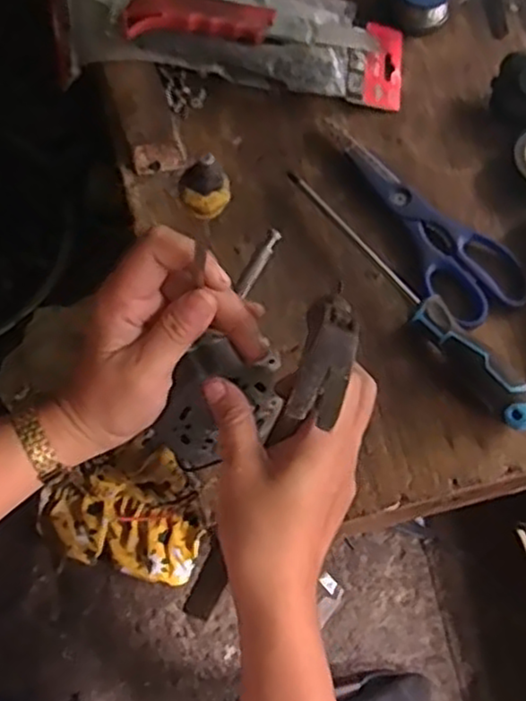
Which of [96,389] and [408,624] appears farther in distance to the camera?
[408,624]

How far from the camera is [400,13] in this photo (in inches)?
24.47

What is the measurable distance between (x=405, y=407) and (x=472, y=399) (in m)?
0.047

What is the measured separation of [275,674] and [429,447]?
0.217 m

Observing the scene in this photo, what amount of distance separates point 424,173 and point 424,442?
8.84 inches

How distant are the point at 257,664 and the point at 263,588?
3.5cm

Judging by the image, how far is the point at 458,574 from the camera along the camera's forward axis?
766 mm

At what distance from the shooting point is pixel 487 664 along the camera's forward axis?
0.729m

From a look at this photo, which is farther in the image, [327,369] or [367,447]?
[367,447]

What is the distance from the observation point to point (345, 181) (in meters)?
0.565

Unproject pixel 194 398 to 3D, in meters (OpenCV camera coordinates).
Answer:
(-0.040, 0.030, 0.412)

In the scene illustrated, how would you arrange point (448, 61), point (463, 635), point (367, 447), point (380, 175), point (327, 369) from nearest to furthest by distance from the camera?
point (327, 369)
point (367, 447)
point (380, 175)
point (448, 61)
point (463, 635)

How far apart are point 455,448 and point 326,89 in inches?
12.20

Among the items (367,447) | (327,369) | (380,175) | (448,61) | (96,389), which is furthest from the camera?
(448,61)

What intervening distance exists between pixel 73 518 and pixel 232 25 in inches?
20.58

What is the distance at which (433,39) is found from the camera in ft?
2.045

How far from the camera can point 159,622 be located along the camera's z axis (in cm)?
74.6

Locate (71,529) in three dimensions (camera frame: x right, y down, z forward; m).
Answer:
(-0.213, 0.201, 0.770)

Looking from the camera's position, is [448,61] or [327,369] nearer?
[327,369]

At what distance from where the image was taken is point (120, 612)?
2.457 ft

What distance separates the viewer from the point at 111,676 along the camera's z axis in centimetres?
72.7

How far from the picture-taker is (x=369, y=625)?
74.5 centimetres

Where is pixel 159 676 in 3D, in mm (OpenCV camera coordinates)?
(-111, 349, 725)
